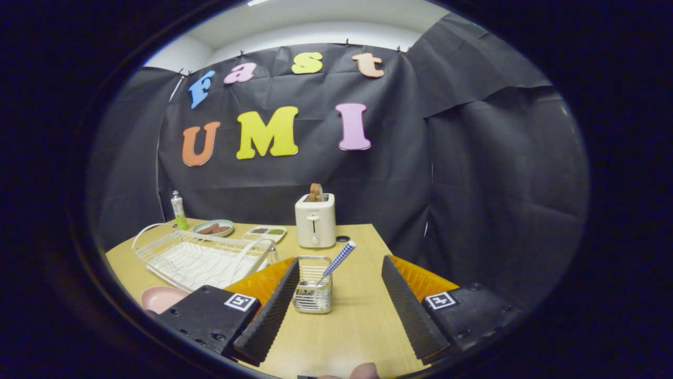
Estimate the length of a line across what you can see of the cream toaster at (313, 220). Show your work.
Real size ≈ 11.9 cm
Endpoints: (296, 221), (335, 220)
Apparent size = √((335 - 296)² + (221 - 220)²) = 39 px
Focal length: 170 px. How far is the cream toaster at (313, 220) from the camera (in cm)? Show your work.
Distance from the camera = focal length × real size / apparent size = 170 × 11.9 / 39 = 51.9 cm
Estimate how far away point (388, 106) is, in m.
0.786
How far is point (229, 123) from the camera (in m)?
0.706
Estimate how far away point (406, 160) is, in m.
0.824
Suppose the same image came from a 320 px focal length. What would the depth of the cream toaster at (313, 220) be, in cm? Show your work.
Distance from the camera = focal length × real size / apparent size = 320 × 11.9 / 39 = 97.6 cm
